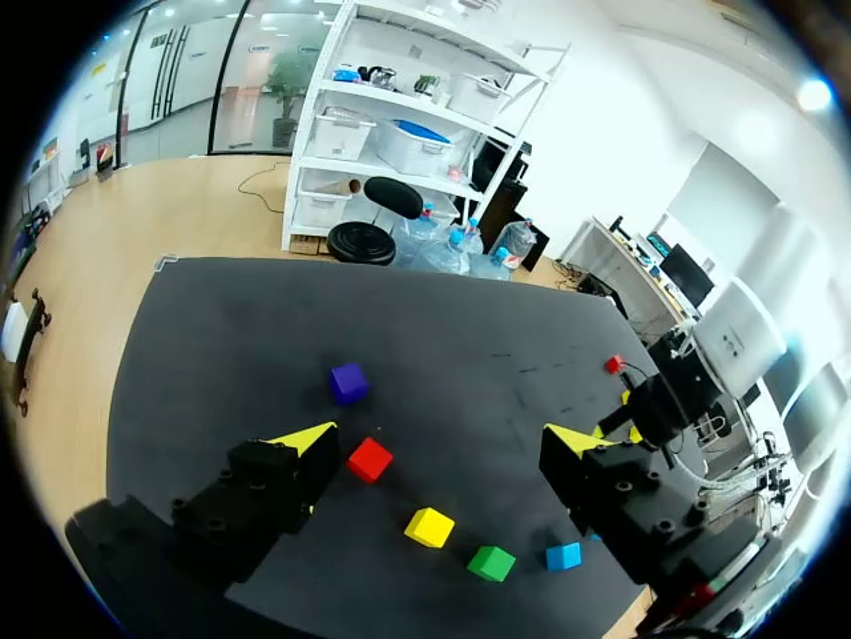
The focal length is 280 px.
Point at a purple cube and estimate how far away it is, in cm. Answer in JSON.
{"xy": [350, 386], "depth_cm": 26.2}
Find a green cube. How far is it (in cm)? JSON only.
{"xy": [492, 562], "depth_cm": 18.8}
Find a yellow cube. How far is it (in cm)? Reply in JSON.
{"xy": [430, 526], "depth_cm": 19.8}
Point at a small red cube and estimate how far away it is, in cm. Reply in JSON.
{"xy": [367, 462], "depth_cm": 21.9}
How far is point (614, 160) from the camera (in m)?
1.975
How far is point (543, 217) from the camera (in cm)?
240.1
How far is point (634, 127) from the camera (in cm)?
169.0
